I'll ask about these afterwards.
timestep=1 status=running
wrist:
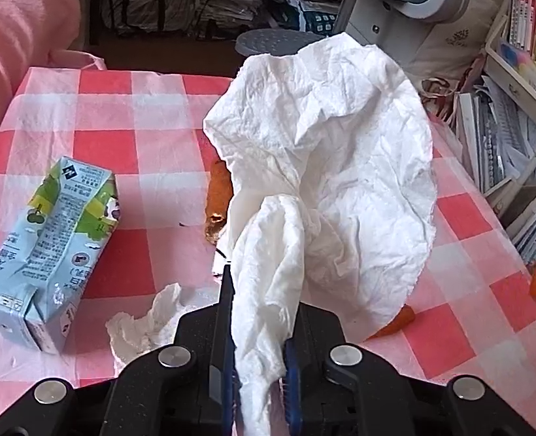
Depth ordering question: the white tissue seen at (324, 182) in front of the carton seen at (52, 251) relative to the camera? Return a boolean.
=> true
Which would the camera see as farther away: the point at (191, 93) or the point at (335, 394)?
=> the point at (191, 93)
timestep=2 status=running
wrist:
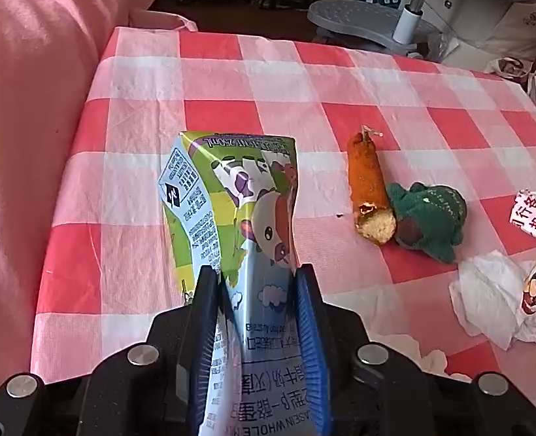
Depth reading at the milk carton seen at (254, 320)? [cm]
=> 10.2 cm
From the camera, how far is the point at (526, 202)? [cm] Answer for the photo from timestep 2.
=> 17.5 cm
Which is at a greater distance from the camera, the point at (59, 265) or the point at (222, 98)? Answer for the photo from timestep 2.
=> the point at (222, 98)
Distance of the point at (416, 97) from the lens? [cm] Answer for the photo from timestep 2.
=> 36.3 cm
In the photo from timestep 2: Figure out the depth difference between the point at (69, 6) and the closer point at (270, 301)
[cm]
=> 19.8 cm
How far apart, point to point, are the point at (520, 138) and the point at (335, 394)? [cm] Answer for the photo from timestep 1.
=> 110.9 cm
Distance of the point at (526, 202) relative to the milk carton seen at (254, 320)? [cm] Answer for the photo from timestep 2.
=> 15.7 cm
